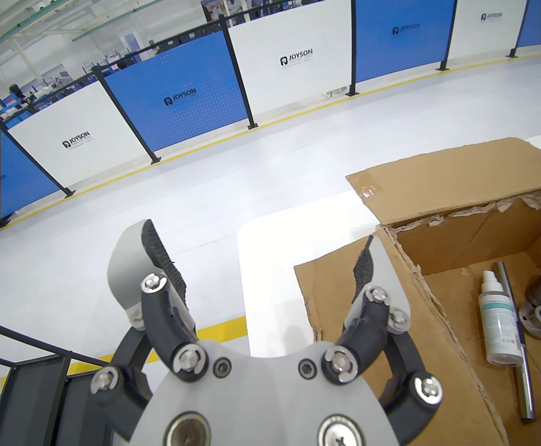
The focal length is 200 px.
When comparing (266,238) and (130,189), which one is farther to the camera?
(130,189)

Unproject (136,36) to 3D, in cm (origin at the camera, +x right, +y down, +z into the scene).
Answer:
(-180.7, -275.3, 268.5)

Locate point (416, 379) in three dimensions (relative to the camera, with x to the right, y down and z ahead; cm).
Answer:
(6.1, 5.9, 7.4)

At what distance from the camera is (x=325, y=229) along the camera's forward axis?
0.454 metres

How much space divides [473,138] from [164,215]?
9.033ft

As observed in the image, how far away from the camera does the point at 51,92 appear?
2.004 m

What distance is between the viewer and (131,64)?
203.9 cm

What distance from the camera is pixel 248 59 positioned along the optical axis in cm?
219.5

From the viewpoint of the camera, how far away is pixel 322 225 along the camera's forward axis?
1.522ft

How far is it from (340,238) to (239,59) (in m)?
2.622

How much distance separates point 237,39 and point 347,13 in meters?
1.277

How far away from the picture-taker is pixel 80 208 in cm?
237.3

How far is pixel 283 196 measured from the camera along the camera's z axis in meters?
1.614

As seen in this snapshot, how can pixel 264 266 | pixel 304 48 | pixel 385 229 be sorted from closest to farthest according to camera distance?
pixel 385 229 < pixel 264 266 < pixel 304 48

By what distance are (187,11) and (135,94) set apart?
1713 mm

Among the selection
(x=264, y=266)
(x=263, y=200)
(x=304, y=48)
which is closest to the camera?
(x=264, y=266)

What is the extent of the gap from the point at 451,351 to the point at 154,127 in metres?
3.083

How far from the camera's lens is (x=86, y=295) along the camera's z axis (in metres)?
1.412

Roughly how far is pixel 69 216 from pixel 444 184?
10.621ft

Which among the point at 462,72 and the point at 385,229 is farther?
the point at 462,72

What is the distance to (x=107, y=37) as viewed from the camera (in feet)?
8.569

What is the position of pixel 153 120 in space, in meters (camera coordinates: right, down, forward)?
(-1.336, -1.318, 2.422)

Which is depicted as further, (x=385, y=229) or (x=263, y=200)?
(x=263, y=200)
